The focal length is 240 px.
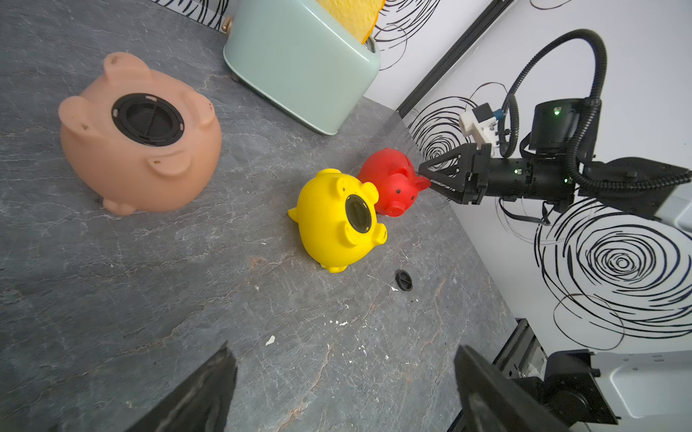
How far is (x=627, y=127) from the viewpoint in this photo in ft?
1.699

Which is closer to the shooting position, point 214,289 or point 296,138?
point 214,289

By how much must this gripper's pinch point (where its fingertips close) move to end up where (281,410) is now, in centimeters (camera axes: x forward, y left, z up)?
(13.4, 5.9, -12.0)

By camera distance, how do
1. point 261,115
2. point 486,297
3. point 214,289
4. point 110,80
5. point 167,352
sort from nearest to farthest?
point 110,80
point 167,352
point 214,289
point 261,115
point 486,297

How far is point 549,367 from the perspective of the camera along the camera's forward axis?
378mm

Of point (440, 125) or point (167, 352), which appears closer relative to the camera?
point (167, 352)

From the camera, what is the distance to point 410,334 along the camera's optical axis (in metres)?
0.377

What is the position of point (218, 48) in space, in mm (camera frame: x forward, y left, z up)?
(428, 221, 282)

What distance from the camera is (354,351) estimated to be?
0.998 ft

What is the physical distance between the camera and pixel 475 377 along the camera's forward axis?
7.9 centimetres

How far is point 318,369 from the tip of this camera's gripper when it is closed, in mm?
204

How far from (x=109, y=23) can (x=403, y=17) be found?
1.964ft

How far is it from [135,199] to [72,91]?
17.0 centimetres

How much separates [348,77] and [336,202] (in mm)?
232

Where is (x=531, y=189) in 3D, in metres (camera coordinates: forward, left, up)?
(0.344, -0.267, 0.039)

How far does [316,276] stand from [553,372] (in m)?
0.382

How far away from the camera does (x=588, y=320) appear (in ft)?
1.869

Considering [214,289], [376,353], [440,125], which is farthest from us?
[440,125]

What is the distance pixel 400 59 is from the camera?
719mm

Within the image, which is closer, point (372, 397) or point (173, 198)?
point (173, 198)

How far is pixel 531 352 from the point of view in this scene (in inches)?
22.78

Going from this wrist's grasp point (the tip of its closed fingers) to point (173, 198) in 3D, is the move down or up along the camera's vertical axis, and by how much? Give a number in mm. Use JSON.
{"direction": "up", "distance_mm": 67}

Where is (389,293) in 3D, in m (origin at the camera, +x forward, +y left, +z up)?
(0.391, -0.073, -0.114)

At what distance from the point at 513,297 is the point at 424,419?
513 millimetres

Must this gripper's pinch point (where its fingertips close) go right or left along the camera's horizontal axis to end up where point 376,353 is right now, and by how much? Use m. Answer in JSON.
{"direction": "right", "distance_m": 0.043}

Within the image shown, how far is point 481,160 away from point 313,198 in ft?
0.825

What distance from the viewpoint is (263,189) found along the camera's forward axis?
13.42 inches
